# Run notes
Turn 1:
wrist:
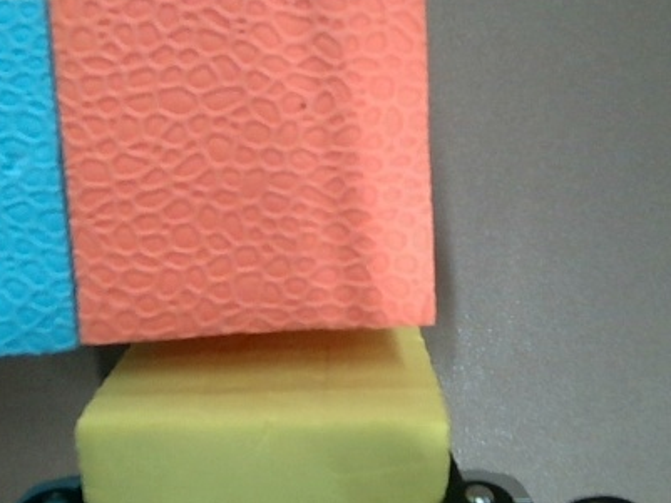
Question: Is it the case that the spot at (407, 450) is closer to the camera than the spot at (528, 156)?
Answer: yes

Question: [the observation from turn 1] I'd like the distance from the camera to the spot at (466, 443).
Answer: roughly 18.1cm

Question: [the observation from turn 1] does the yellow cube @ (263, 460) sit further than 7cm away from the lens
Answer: yes

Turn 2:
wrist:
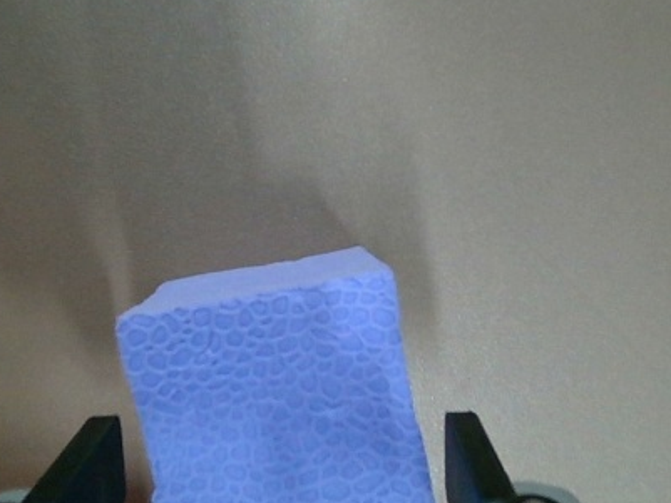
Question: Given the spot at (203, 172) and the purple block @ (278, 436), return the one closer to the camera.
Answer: the purple block @ (278, 436)

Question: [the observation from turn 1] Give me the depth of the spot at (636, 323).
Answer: roughly 17.7cm

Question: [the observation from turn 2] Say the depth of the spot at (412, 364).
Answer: roughly 19.9cm

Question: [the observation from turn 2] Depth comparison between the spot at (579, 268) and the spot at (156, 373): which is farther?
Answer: the spot at (579, 268)

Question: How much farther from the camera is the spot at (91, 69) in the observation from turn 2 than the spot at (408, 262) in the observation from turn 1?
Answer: 7.7cm

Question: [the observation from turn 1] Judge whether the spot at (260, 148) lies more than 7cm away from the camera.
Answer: yes

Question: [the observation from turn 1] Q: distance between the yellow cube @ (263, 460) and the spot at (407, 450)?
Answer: roughly 2.4cm

